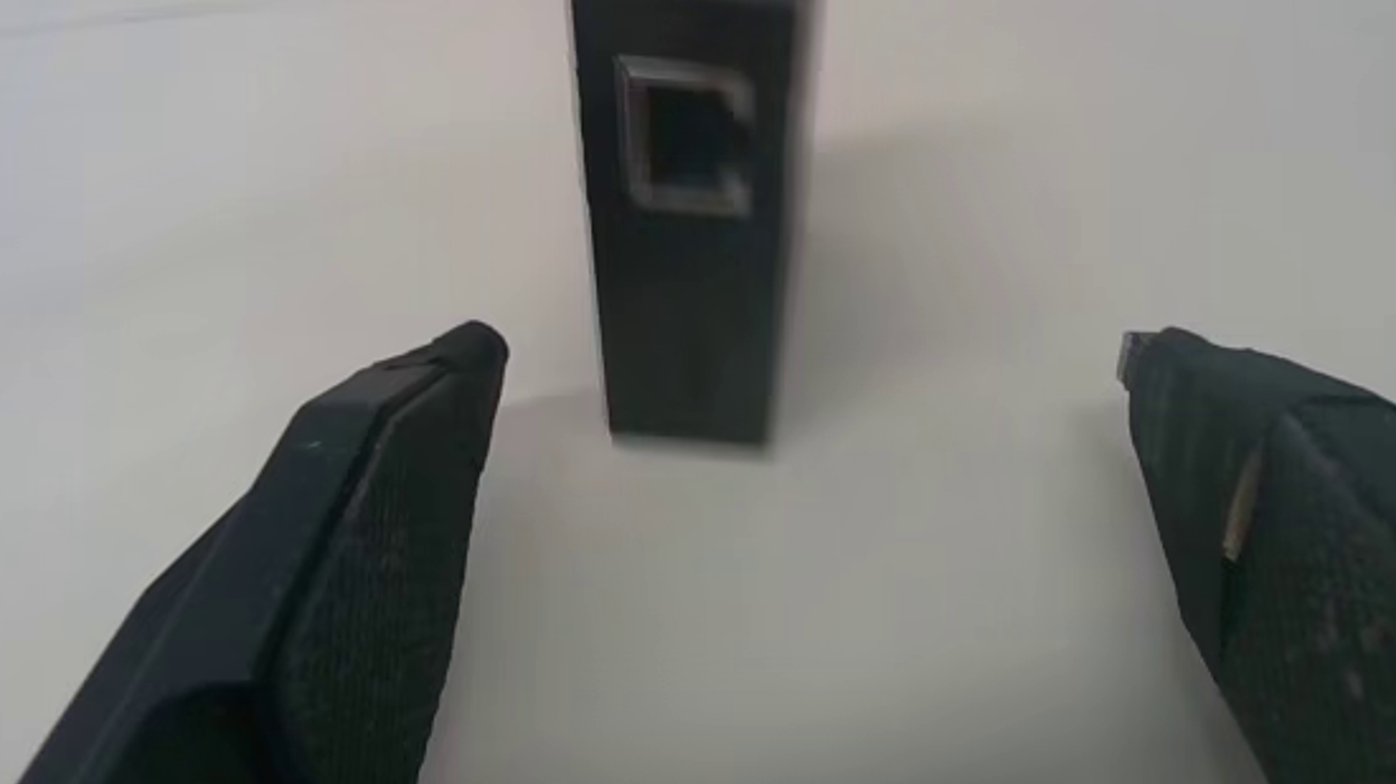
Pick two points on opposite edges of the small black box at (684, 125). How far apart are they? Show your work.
Physical span ≈ 2.0 cm
Opposite edges: (577, 114), (802, 138)
Span in pixels = √((802 − 577)² + (138 − 114)²) = 226 px
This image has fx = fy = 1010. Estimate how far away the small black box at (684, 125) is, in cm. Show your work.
Depth = focal length × physical span / span in pixels = 1010 × 2.0 / 226 = 8.9 cm
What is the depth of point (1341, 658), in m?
0.064
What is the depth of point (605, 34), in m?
0.086
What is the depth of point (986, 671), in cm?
9.5
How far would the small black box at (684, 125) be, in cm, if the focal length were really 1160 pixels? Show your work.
Depth = focal length × physical span / span in pixels = 1160 × 2.0 / 226 = 10.3 cm
